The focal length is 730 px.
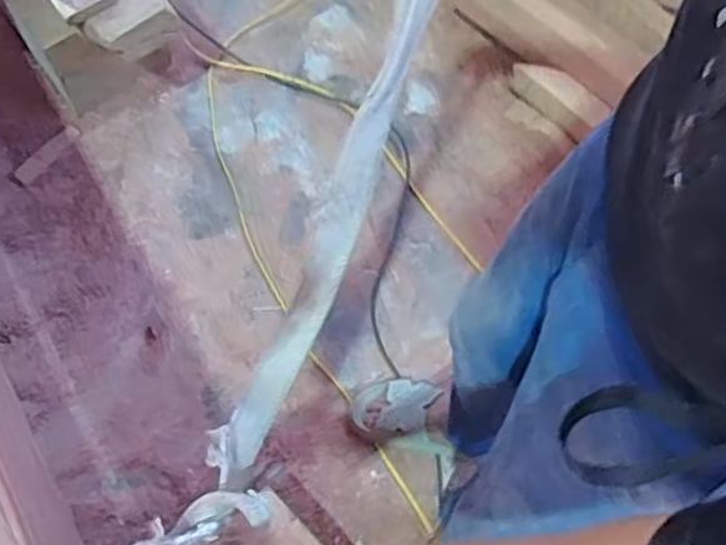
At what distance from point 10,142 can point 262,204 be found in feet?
1.925

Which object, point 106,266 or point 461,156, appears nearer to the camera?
point 106,266

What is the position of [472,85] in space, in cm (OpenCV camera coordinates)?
(24.3, -43.1, 174.6)

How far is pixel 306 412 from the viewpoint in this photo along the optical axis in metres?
1.429

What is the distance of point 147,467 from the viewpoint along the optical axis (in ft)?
4.360

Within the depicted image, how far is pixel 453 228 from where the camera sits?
5.226 feet

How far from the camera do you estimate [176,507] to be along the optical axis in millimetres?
1298

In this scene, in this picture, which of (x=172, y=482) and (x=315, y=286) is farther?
(x=172, y=482)

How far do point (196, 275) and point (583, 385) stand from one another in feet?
3.237

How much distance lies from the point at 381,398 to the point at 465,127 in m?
0.672

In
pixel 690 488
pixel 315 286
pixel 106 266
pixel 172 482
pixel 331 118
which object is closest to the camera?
pixel 690 488

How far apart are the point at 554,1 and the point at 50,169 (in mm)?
1201

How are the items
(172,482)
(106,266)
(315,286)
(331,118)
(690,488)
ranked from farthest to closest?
(331,118)
(106,266)
(172,482)
(315,286)
(690,488)

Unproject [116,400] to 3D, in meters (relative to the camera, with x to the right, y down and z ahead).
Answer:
(-0.485, 0.250, 1.380)

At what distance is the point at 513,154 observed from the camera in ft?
5.491

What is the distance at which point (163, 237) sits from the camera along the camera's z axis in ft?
4.967

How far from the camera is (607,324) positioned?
64.7cm

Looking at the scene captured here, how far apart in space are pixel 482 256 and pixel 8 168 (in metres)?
1.044

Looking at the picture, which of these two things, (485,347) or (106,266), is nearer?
(485,347)

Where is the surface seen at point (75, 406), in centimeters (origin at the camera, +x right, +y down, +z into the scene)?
(-56.4, 26.2, 136.9)

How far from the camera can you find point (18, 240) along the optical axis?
1.480 meters

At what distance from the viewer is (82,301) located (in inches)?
57.19

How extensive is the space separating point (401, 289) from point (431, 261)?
85mm
